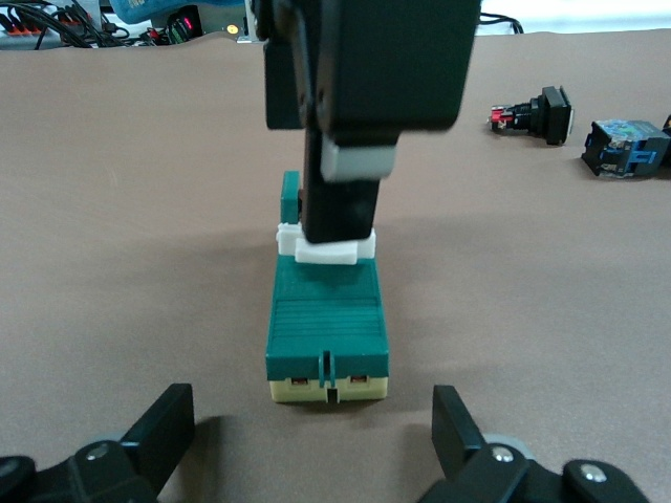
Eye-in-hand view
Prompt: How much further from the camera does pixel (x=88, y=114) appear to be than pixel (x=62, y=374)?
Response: That's about 23.2 cm.

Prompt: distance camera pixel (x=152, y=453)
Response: Maybe 11.9 cm.

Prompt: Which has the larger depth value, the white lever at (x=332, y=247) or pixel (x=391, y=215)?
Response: Probably pixel (x=391, y=215).

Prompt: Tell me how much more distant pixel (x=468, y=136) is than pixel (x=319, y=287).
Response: I'd say 18.5 cm.

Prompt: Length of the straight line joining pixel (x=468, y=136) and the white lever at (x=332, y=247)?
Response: It comes to 24.5 cm.

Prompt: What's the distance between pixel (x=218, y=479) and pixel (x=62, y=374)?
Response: 8.4 cm or so.

